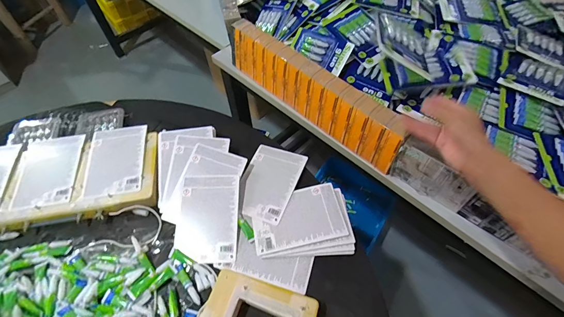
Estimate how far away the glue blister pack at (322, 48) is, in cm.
74.6
